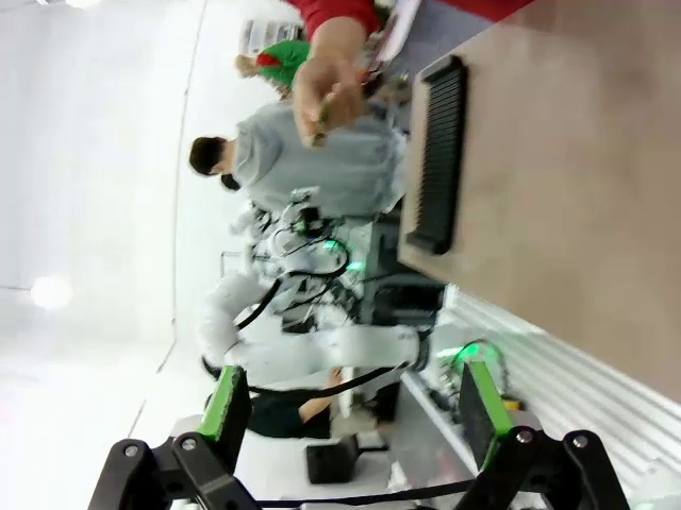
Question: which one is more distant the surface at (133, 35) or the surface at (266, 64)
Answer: The surface at (133, 35)

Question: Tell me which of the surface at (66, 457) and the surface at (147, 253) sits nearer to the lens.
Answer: The surface at (66, 457)

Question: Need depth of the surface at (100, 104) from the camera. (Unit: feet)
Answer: Roughly 13.4 ft

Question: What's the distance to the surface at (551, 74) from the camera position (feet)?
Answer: Roughly 1.7 ft

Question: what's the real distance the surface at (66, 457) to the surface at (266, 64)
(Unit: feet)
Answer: Roughly 13.2 ft

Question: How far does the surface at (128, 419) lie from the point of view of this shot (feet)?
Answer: Roughly 10.7 ft

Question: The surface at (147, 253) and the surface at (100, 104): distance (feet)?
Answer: Roughly 7.2 ft

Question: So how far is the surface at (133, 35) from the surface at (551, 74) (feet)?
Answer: Roughly 17.8 ft

